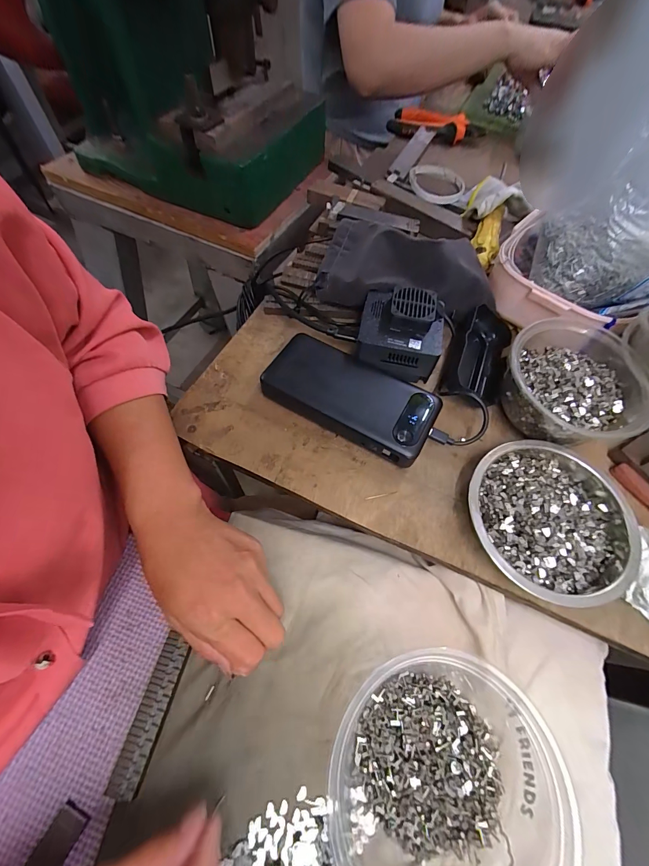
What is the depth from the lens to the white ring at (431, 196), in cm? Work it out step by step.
Opposite edges: (408, 177), (465, 190)
True size across the view ≈ 8.1 cm
Apparent size = √((465 - 408)² + (190 - 177)²) = 58 px
Focal length ≈ 350 px
Depth = focal length × true size / apparent size = 350 × 8.1 / 58 = 48.9 cm
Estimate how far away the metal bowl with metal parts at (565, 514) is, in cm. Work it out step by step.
Opposite edges: (471, 523), (638, 523)
True size across the view ≈ 12.9 cm
Apparent size = 638 - 471 = 167 px
Depth = focal length × true size / apparent size = 350 × 12.9 / 167 = 27.0 cm
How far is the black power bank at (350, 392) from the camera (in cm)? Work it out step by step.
Opposite edges: (273, 358), (428, 438)
True size across the view ≈ 15.7 cm
Apparent size = √((428 - 273)² + (438 - 358)²) = 174 px
Depth = focal length × true size / apparent size = 350 × 15.7 / 174 = 31.6 cm
